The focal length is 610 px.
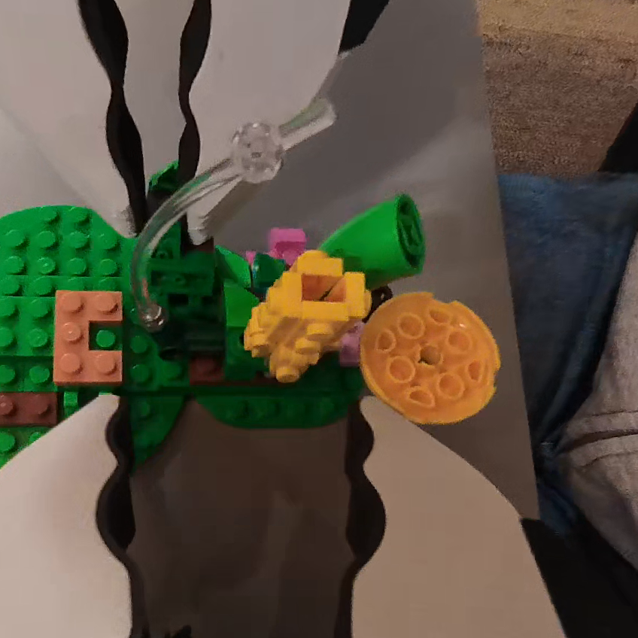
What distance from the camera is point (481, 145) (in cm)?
22.4

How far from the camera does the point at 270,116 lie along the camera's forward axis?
0.12m

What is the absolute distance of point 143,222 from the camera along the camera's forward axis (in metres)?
0.14

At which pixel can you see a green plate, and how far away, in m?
[3,287], 0.148 m

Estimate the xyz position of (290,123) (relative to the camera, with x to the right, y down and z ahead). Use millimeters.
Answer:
(-7, -33, 117)

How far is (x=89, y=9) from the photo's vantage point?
102mm

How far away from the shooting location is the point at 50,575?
72 mm

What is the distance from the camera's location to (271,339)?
0.397 ft

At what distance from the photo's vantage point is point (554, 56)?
144.3 centimetres

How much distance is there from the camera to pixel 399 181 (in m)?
0.21
